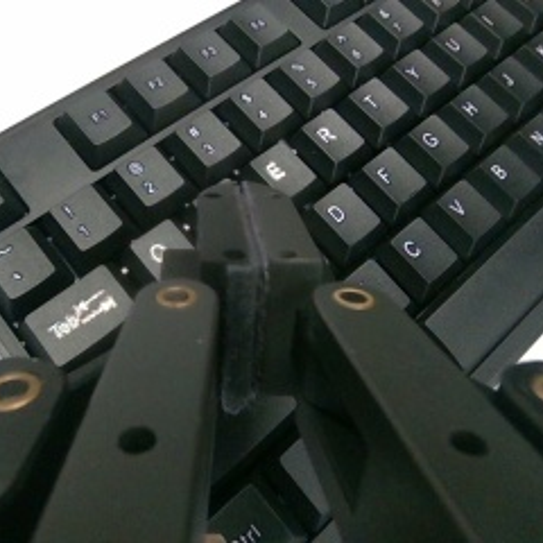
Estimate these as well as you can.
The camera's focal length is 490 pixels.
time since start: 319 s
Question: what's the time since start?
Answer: 319 s

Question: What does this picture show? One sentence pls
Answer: A black two-jaw gripper with its jaws together is held over the left part of a black computer keyboard with white lettering.

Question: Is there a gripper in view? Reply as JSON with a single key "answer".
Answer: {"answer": "yes"}

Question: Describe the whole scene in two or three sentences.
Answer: The view looks past a black gripper, its arms coming up from the bottom of the frame and its jaws meeting near the middle. Behind and below it is a black keyboard set at an angle, with white-printed letter, number and function keys. The background past the keyboard is plain white.

Question: What is the maximum extent of the Tab key at 80,320 in centimetres? Answer in JSON.
Answer: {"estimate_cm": 2.2}

Question: I'd like to know the width of the Tab key at 80,320. Use centimetres. Answer in JSON.
Answer: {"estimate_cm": 1.4}

